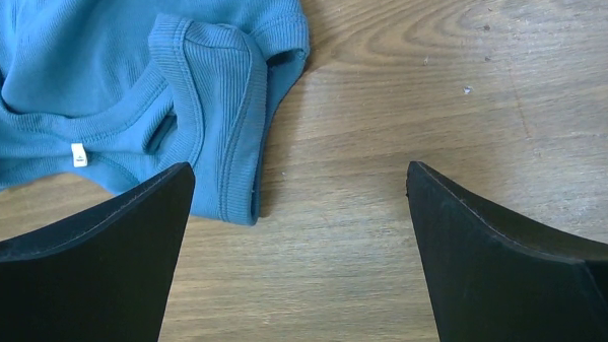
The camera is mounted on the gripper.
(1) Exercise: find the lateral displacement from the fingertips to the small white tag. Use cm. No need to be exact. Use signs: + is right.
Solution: -15
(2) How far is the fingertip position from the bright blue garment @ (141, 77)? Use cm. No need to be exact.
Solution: 14
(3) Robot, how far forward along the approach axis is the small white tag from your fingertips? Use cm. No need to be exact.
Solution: 8
